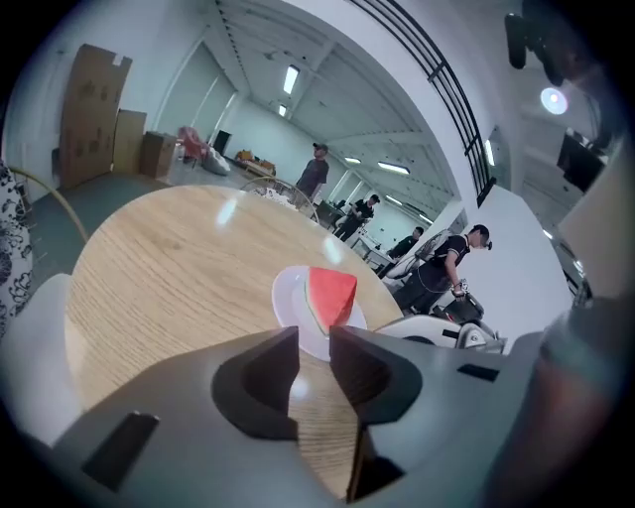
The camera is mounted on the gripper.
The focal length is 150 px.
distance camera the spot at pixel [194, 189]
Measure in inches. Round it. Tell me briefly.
10 inches or so.

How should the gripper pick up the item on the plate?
Grip it gently from the sides, since squeezing hard could crush it if it's soft.

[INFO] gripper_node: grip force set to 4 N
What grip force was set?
The grip force was set to 4 N.

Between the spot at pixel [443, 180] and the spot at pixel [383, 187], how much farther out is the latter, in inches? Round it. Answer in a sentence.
The spot at pixel [383, 187] is 109 inches farther back.

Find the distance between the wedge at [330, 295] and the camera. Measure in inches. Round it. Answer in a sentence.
It's roughly 7 inches from the lens.

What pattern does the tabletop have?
Light wood grain

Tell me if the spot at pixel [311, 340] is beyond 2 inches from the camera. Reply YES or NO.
YES

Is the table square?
No, the table has a rounded edge.

